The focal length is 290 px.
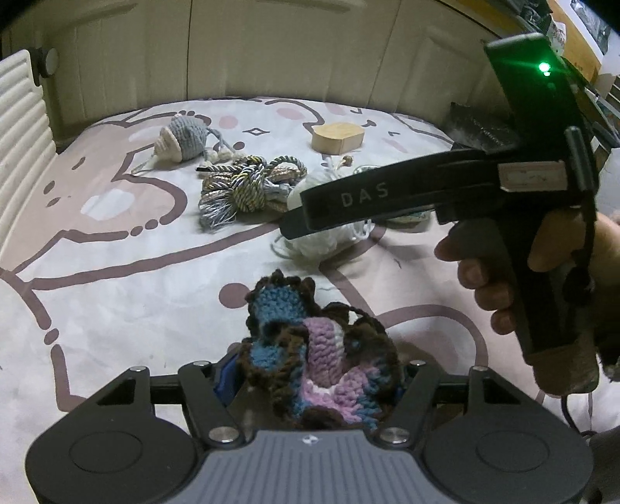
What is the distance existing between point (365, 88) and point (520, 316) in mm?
520

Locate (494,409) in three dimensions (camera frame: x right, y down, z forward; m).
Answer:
(0.051, 0.035, 0.062)

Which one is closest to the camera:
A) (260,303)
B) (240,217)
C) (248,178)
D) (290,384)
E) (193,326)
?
(290,384)

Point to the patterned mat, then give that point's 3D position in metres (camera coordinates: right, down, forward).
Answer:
[116, 240], at (-0.158, -0.035, 0.198)

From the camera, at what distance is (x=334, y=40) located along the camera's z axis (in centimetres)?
36.5

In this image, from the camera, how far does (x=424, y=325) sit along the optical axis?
7.70 inches

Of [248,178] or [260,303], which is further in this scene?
[248,178]

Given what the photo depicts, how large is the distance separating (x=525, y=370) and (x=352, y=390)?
0.182 metres

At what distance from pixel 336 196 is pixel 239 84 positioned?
0.431m

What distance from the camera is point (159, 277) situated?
0.184 metres

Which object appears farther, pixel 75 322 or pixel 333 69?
pixel 333 69

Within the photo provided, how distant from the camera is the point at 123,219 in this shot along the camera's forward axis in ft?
0.699

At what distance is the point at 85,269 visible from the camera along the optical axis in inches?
6.93

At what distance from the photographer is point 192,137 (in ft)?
0.825

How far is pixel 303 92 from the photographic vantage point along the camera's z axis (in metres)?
0.443

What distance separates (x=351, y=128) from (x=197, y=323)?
327 millimetres

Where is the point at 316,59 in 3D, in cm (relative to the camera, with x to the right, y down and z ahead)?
(1.3, -38.9, 39.1)

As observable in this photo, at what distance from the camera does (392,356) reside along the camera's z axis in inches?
4.57
